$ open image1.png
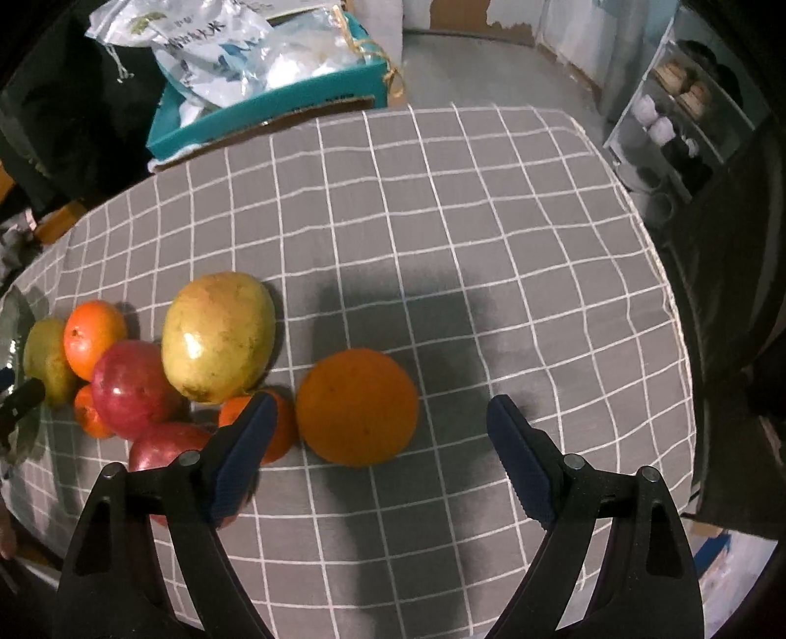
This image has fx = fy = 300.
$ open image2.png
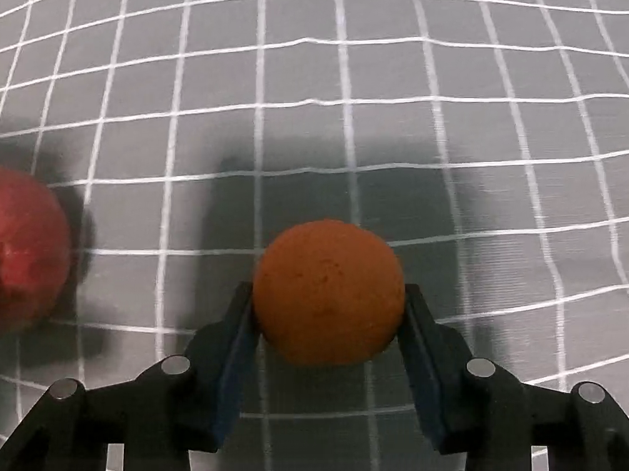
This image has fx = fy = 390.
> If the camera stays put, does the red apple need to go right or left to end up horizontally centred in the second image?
Right
